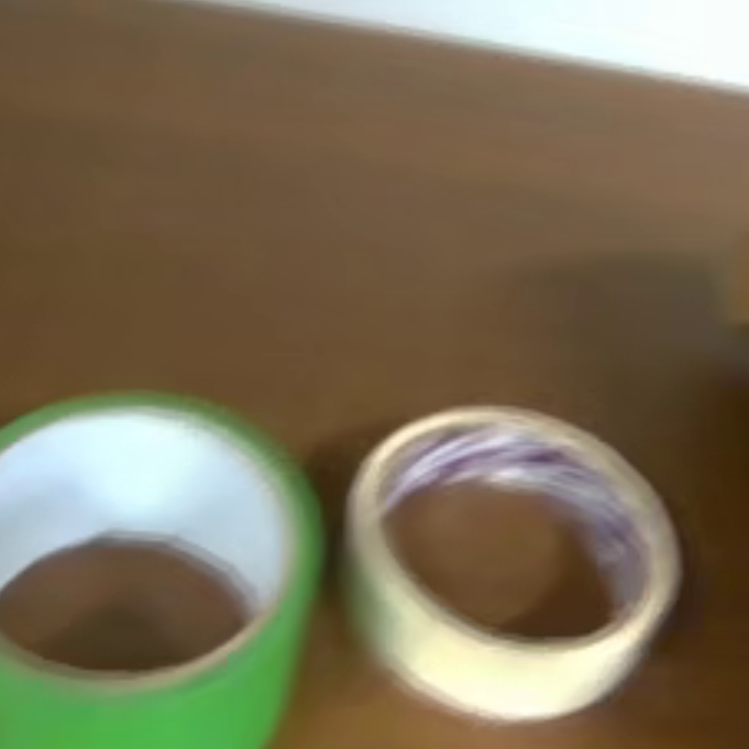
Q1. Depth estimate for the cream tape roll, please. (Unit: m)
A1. 0.269 m

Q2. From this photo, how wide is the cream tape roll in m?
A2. 0.087 m

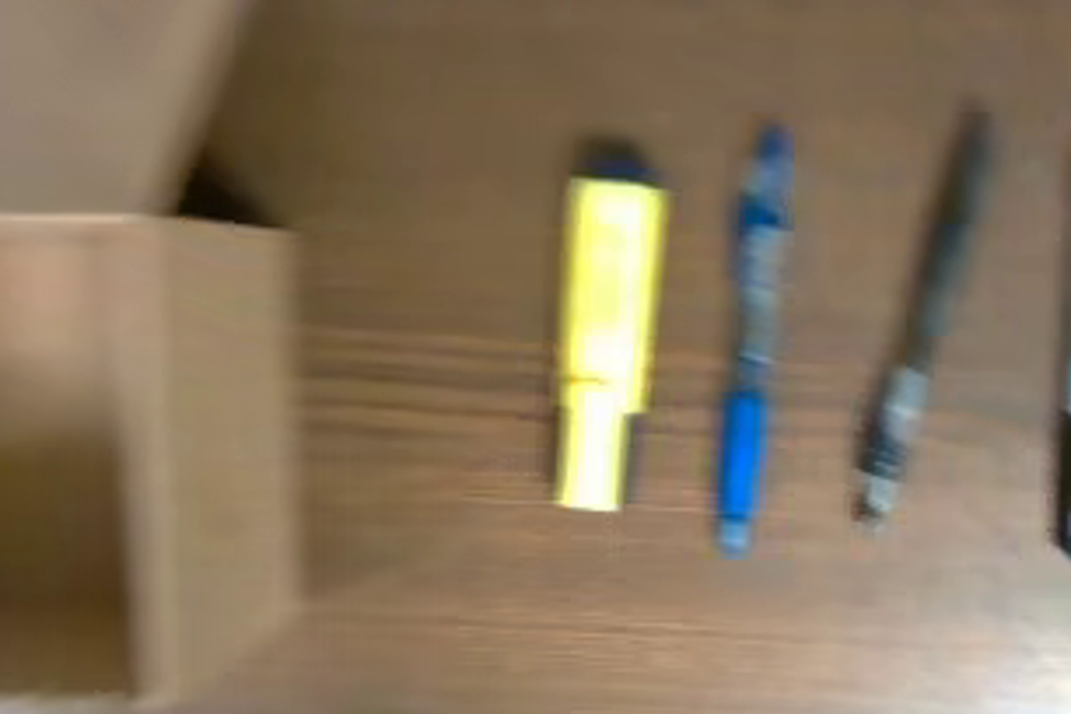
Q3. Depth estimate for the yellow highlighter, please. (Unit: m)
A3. 0.372 m

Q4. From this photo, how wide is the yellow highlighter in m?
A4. 0.029 m

